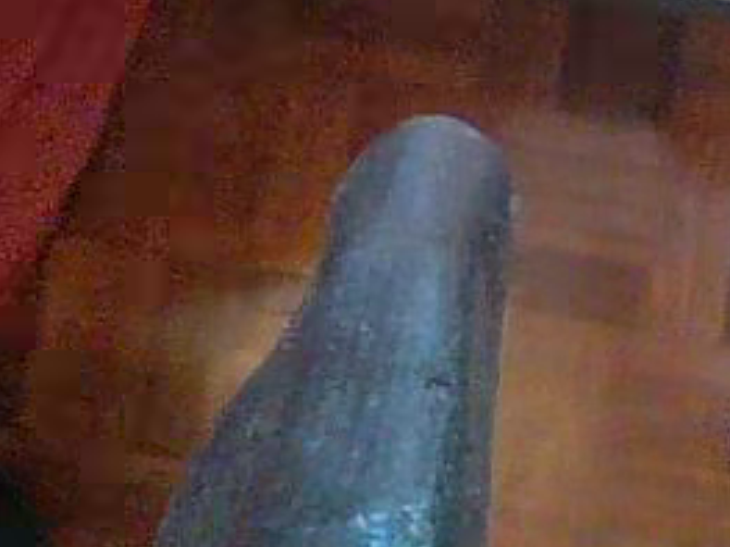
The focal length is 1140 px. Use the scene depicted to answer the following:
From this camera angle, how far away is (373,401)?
65 mm

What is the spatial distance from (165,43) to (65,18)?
11.7 cm

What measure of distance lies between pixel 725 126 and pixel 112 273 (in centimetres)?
40.6

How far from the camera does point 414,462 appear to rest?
0.06m

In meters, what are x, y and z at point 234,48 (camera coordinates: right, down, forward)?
(-0.085, -0.148, 0.748)

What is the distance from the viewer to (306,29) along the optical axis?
0.73m

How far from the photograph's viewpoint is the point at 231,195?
0.75m

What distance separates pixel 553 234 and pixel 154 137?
0.888 feet

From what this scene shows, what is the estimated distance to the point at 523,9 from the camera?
2.278 ft

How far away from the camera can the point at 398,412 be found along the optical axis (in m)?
0.07

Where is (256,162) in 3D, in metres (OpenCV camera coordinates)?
(-0.069, -0.073, 0.745)

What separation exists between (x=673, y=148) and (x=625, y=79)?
0.05 m

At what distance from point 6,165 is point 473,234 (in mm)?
613

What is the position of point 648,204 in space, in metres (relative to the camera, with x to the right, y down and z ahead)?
(0.173, -0.041, 0.676)

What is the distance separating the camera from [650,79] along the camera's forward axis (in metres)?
0.67

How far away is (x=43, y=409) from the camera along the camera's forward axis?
0.79 m

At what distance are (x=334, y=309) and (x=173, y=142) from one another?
704 millimetres

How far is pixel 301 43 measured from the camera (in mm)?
736
